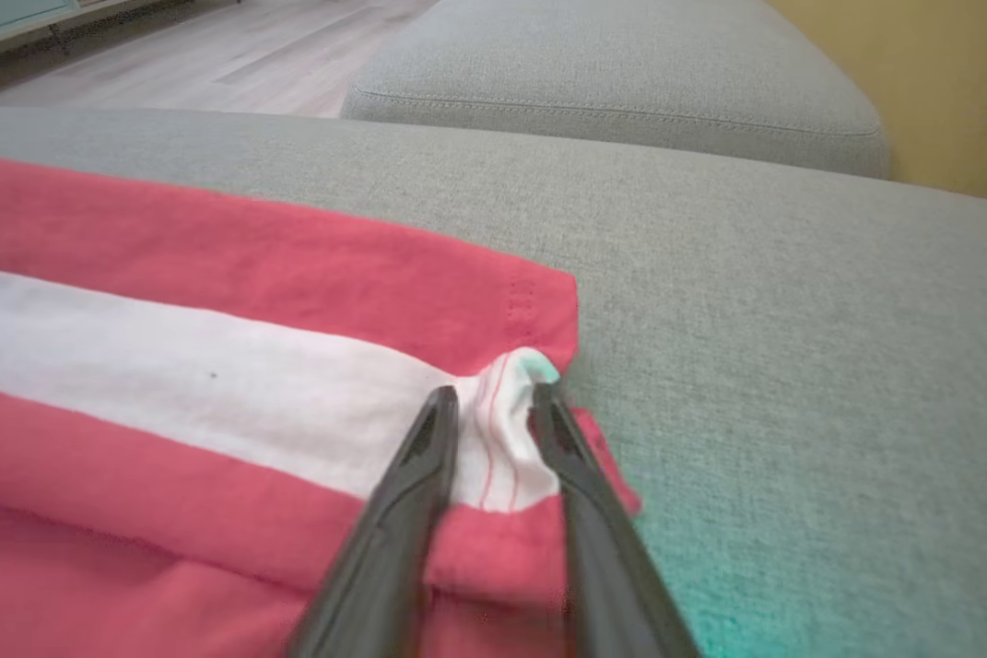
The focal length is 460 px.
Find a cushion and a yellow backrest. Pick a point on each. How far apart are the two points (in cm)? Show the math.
Cushion: at (677, 71), depth ≈ 42.1 cm
Yellow backrest: at (960, 60), depth ≈ 36.9 cm
Gap across the image ≈ 23.6 cm
Depth gap = 42.1 − 36.9 = 5.2 cm
Total distance = √(gap across the image² + depth gap²) = √(23.6² + 5.2²) = 24.2 cm
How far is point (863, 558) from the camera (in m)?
0.099
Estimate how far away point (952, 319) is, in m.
0.155
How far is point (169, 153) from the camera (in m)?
0.234
